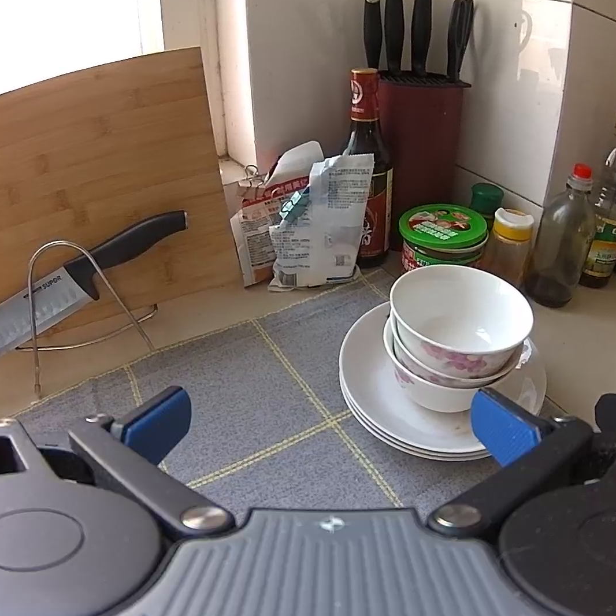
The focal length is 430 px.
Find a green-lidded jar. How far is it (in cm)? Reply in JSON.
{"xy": [437, 233], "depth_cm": 47.2}
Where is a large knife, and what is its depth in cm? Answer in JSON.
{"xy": [65, 290], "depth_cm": 36.0}
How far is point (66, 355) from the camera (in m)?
0.413
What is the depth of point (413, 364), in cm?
31.1
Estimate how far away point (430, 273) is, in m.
0.357
